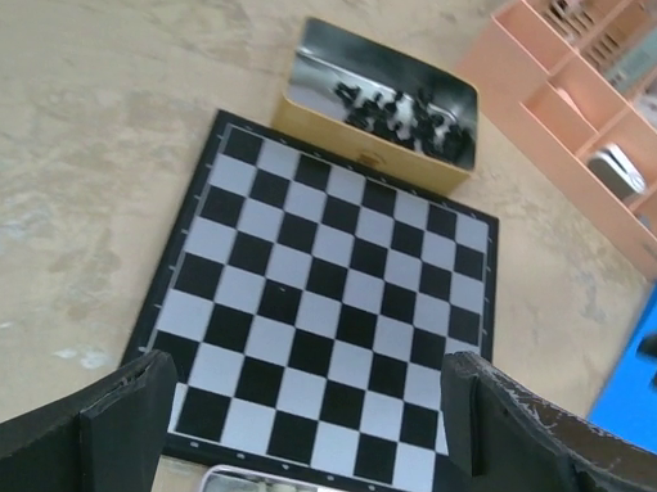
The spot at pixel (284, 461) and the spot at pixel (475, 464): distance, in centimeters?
Around 27.7 centimeters
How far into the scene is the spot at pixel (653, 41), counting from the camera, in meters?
Around 0.631 meters
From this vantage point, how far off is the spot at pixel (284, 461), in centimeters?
Around 37.1 centimeters
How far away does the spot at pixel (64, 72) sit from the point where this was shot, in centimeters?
Around 46.3 centimeters
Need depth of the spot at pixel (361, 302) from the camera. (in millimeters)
Around 444 millimeters
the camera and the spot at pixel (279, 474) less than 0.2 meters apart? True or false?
False
